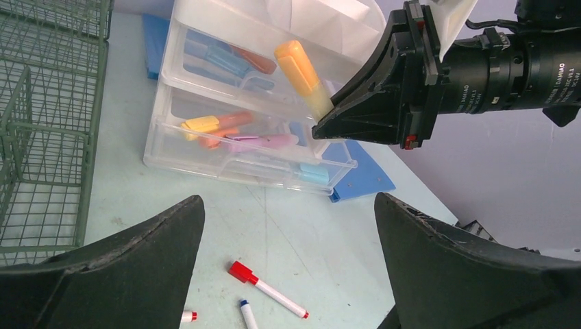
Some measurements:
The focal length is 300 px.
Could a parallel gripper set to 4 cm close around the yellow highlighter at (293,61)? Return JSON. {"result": true}
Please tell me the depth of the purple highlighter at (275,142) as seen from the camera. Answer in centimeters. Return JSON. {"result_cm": 36.8}
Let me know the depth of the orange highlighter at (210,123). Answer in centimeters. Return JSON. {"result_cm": 34.2}
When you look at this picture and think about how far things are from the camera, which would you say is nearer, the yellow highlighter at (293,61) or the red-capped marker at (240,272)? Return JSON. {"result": "yellow highlighter"}
